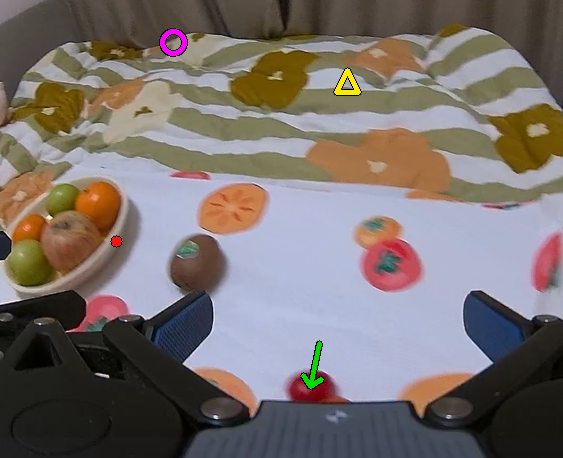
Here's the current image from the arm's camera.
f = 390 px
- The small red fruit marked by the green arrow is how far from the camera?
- about 0.276m
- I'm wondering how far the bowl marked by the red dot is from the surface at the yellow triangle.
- about 0.696m
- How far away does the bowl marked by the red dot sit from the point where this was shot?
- about 0.424m
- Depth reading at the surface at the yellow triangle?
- about 0.897m
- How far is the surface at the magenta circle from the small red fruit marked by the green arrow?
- about 1.516m
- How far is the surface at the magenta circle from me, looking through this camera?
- about 1.428m
